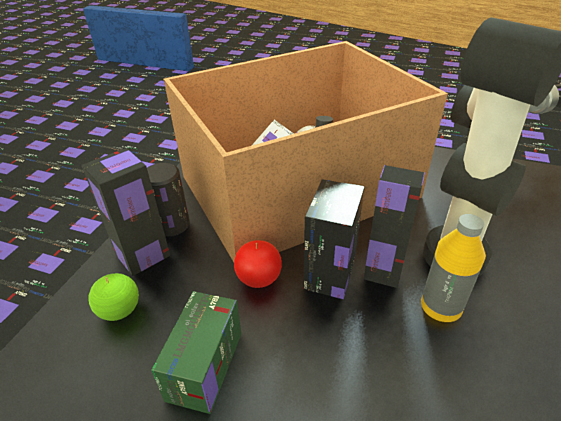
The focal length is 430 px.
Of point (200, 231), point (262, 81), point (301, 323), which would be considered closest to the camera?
point (301, 323)

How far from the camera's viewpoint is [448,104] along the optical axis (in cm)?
250.0

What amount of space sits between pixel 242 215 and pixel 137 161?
173 mm

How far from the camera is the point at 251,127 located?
0.918m

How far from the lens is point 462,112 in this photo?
767 mm

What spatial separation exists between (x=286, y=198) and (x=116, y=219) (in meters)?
0.258

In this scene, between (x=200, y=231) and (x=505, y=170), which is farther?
(x=200, y=231)

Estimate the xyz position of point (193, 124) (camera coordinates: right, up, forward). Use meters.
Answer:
(-0.137, 0.136, 0.671)

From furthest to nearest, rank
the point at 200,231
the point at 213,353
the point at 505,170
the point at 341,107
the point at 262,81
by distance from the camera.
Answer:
the point at 341,107 → the point at 262,81 → the point at 200,231 → the point at 505,170 → the point at 213,353

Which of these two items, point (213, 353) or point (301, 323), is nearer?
point (213, 353)

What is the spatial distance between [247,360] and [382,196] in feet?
0.949

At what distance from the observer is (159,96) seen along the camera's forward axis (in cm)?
266.0

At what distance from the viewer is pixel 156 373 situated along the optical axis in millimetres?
493

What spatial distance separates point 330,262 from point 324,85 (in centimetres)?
48.2

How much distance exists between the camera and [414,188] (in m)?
0.551

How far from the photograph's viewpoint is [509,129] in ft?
1.692

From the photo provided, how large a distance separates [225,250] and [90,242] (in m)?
1.119

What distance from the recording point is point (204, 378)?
1.587ft

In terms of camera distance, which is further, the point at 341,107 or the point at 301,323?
the point at 341,107

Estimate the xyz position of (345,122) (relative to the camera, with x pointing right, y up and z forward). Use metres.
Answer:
(0.098, 0.132, 0.639)

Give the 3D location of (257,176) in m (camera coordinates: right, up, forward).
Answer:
(-0.033, 0.050, 0.620)

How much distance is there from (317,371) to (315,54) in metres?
0.629

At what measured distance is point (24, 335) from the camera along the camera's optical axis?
0.620 m
